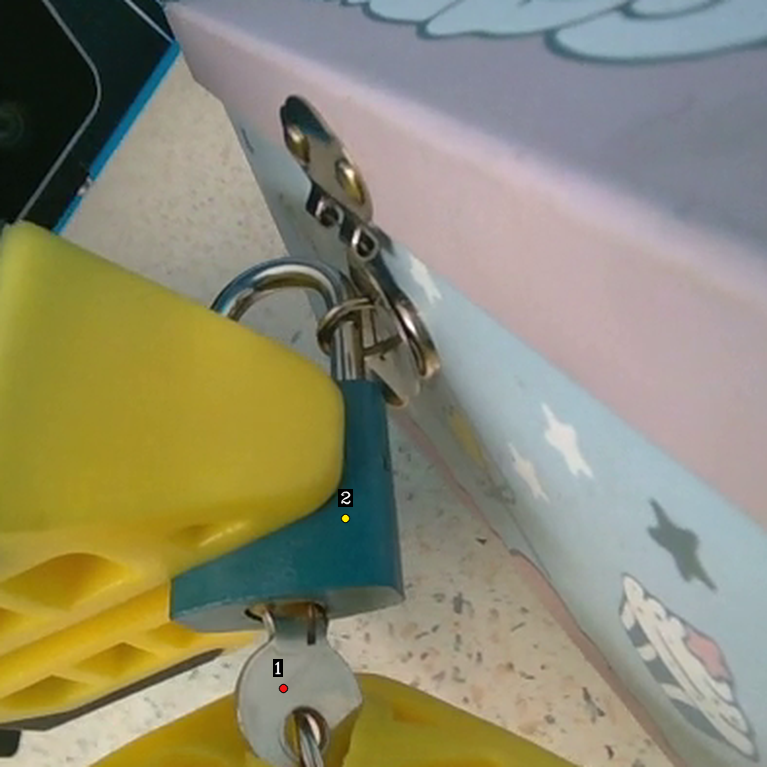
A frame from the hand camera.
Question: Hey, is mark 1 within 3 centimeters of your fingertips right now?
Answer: yep

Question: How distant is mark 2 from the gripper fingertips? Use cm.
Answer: About 3.1 centimeters straight-line.

